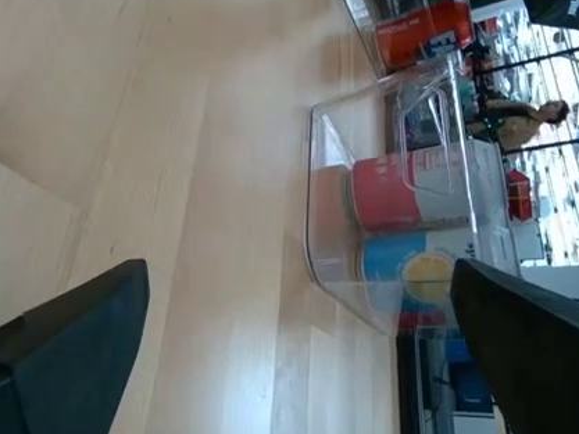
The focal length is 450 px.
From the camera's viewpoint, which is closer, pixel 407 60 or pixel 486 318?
pixel 486 318

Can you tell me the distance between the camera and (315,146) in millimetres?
345

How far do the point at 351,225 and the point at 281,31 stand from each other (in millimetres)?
167

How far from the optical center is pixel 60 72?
0.14m

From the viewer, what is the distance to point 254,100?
0.877 feet

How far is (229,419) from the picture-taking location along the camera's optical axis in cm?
19.6

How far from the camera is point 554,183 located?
145.98 inches

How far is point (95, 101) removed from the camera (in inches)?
5.95

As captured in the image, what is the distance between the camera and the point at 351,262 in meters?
0.38

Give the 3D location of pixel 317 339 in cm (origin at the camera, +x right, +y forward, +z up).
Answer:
(1.8, 29.8, -8.0)

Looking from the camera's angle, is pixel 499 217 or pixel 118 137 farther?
pixel 499 217

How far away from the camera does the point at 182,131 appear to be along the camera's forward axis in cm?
19.6

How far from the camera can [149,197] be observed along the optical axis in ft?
0.56

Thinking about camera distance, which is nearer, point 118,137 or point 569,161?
point 118,137

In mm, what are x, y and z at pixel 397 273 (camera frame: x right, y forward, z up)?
(87, 375, -46)

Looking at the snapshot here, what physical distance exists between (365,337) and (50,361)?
1.165 ft

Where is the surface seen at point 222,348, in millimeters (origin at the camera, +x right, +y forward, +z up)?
(-30, 200, -59)

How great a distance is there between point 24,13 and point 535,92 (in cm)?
404.4

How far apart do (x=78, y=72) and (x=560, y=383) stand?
0.16 meters

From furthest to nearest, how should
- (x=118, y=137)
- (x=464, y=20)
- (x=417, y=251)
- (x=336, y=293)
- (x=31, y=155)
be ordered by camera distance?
(x=464, y=20) > (x=417, y=251) > (x=336, y=293) > (x=118, y=137) > (x=31, y=155)

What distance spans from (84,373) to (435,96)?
34.1 centimetres

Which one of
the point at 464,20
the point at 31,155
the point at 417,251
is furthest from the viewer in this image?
the point at 464,20

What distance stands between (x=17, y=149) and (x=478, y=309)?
0.415ft
